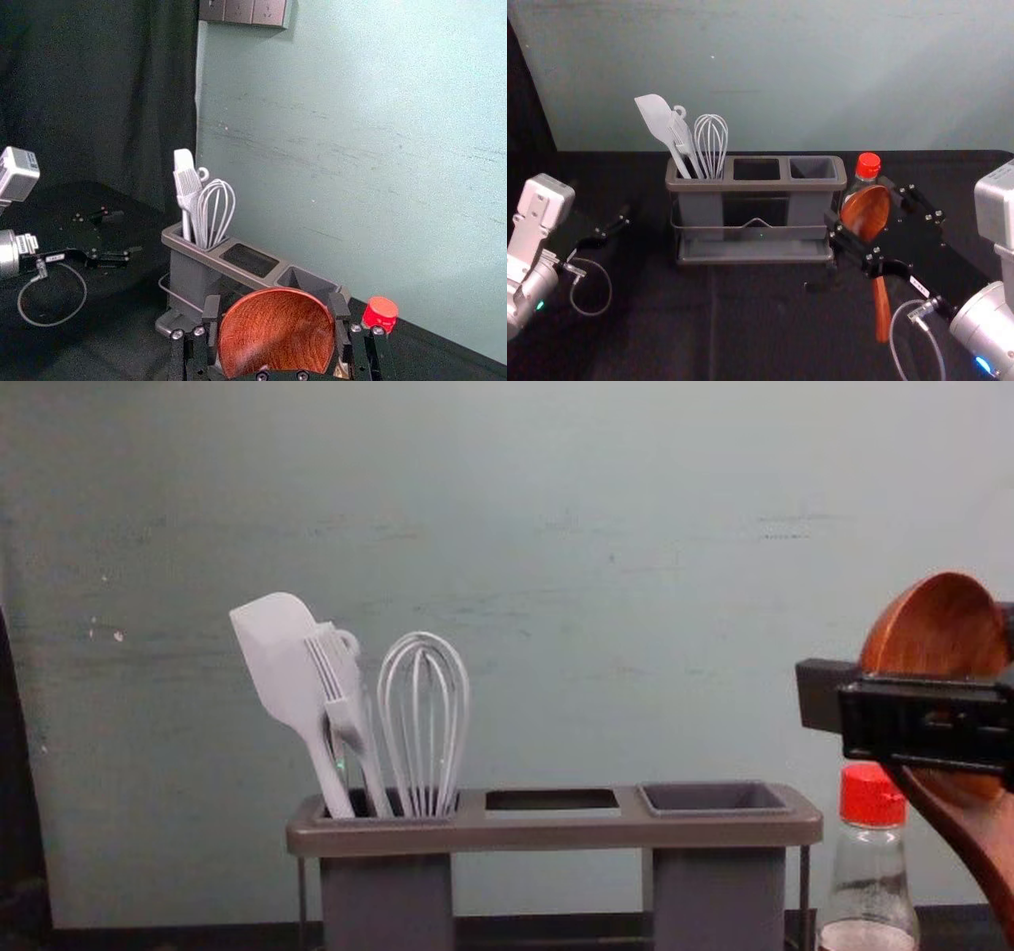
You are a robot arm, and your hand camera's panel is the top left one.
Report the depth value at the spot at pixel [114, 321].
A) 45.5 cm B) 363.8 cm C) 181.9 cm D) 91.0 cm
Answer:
A
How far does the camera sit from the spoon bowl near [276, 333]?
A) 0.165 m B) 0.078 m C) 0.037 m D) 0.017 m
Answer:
A
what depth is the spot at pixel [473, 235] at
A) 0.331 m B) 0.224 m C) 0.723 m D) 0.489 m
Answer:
C
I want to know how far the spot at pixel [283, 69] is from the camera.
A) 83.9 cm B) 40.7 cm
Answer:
A
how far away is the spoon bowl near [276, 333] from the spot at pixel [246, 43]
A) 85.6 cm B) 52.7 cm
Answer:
A
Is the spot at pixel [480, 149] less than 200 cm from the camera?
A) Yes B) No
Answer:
A
